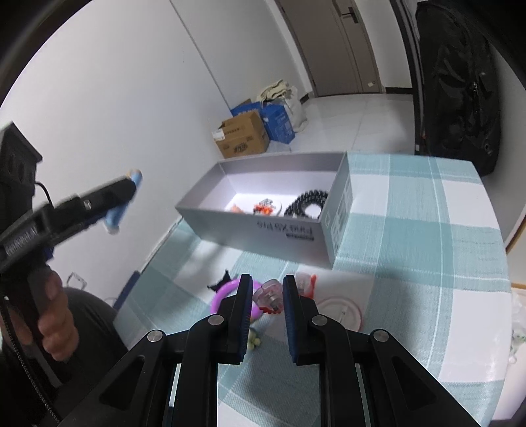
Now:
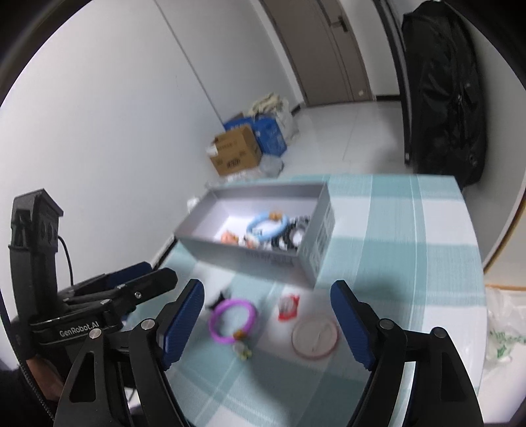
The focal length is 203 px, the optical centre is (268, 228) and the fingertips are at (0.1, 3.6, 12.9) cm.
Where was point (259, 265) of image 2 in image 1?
[271, 240]
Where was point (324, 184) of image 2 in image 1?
[344, 153]
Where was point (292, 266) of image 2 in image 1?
[311, 239]
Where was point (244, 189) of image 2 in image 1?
[255, 161]
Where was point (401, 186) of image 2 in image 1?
[420, 166]
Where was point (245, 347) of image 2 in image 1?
[253, 335]
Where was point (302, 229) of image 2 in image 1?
[318, 203]
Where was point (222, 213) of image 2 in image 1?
[229, 189]
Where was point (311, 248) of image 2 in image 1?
[332, 219]
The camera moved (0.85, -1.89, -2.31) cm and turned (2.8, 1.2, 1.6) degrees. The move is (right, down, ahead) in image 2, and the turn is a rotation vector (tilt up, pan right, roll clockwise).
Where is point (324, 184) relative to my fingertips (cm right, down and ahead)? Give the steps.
Match in image 1: (344, 153)
Lens distortion: too large to triangulate
Depth ≈ 20.2 cm
Right of the camera ≈ 5.9 cm
Down from the camera ≈ -4.6 cm
Offset = (right, down, depth) - fingertips = (5.9, -4.6, 20.2) - (0.1, 3.6, 12.9) = (5.8, -8.2, 7.3) cm
Would the fingertips close on that exact spot? no
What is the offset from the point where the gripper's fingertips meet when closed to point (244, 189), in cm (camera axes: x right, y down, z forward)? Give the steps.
Match in image 1: (255, 161)
Lens distortion: too large to triangulate
Depth ≈ 26.9 cm
Right of the camera = (x - centre x) * depth / focal length = (244 - 268) * 26.9 / 203 = -3.2 cm
Down from the camera = (y - centre y) * depth / focal length = (189 - 228) * 26.9 / 203 = -5.2 cm
Offset = (right, down, depth) - fingertips = (-3.2, -5.2, 26.9) - (0.1, 3.6, 12.9) = (-3.3, -8.8, 14.0) cm
Would the fingertips close on that exact spot? no
